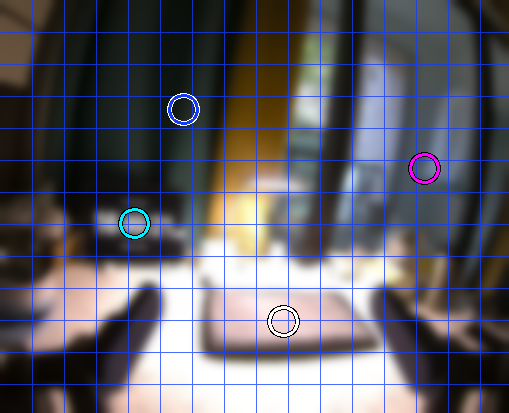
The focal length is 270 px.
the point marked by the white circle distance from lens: 45.2 centimetres
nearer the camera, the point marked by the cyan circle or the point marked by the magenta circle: the point marked by the cyan circle
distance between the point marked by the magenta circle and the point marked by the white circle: 232.2 centimetres
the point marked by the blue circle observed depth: 58.8 centimetres
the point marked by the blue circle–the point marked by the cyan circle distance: 28.9 centimetres
